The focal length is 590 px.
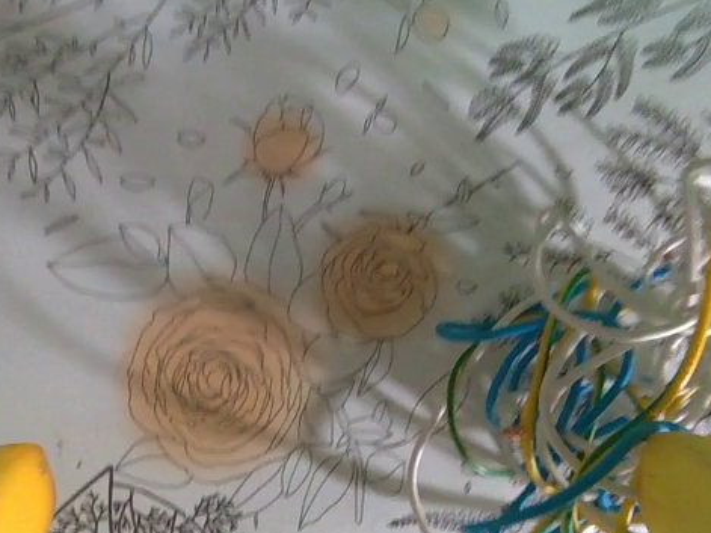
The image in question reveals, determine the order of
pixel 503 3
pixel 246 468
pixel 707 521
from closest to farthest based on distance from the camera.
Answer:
pixel 707 521
pixel 246 468
pixel 503 3

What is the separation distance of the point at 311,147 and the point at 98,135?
4.9cm

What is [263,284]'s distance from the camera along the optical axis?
0.131 meters

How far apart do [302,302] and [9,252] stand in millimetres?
65

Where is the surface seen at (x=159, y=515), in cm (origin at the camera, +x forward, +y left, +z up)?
(12.3, 4.1, -5.2)

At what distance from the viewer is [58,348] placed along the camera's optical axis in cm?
12.4

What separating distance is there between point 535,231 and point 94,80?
109 mm

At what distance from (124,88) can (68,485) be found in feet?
0.289

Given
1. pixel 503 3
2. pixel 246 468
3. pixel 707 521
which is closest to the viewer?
pixel 707 521

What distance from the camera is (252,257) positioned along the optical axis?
0.132 metres

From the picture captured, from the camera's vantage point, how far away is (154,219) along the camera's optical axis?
13.0 cm

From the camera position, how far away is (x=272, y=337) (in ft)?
0.427

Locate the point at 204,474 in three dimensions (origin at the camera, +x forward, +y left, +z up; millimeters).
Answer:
(125, 32, -44)

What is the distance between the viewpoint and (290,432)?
12.8 cm

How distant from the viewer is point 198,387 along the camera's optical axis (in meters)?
0.127

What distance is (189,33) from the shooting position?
0.136m

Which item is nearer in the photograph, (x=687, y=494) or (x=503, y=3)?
(x=687, y=494)

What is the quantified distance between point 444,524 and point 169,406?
0.213 ft

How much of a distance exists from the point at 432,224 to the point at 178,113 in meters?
0.064

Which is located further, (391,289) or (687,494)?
(391,289)

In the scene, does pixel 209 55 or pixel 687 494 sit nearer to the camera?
pixel 687 494

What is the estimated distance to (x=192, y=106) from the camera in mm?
134

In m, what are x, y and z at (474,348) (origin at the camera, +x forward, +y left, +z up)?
(0.135, -0.027, -0.018)
